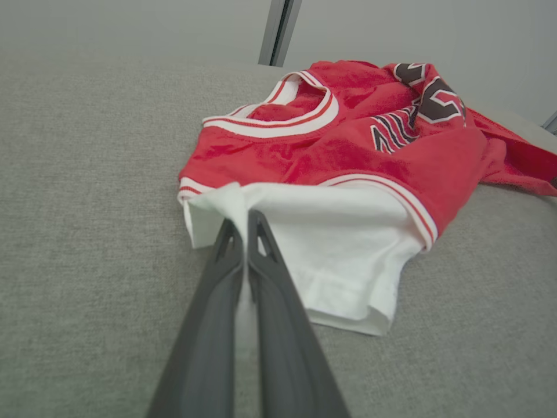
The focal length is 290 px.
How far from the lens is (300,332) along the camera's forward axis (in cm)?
6.3

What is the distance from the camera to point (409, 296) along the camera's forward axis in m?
0.17

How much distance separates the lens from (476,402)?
0.14m

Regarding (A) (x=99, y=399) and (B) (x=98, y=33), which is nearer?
(A) (x=99, y=399)

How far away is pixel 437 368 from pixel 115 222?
18.1 centimetres

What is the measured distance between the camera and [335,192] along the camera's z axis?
0.14 m

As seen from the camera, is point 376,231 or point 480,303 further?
point 480,303

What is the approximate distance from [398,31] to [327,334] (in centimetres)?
77.3

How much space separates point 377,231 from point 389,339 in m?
0.06

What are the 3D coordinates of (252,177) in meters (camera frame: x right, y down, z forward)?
(-0.016, -0.019, 0.172)

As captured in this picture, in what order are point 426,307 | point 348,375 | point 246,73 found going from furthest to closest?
1. point 246,73
2. point 426,307
3. point 348,375

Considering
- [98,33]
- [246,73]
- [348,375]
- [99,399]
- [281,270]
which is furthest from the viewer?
[98,33]

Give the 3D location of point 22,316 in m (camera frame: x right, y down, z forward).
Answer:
(-0.105, 0.045, 0.104)

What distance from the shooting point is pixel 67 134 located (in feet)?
0.56

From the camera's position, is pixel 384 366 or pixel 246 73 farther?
pixel 246 73

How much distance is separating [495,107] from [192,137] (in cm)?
58.6

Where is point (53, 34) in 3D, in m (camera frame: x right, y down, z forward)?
(-0.441, -0.343, 0.489)

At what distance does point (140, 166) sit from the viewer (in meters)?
0.17

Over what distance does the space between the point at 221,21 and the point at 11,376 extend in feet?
2.14

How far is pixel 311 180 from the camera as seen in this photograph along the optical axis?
0.577ft

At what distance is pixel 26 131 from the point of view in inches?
6.47

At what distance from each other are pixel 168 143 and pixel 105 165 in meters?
0.04

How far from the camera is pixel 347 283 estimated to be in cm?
14.5
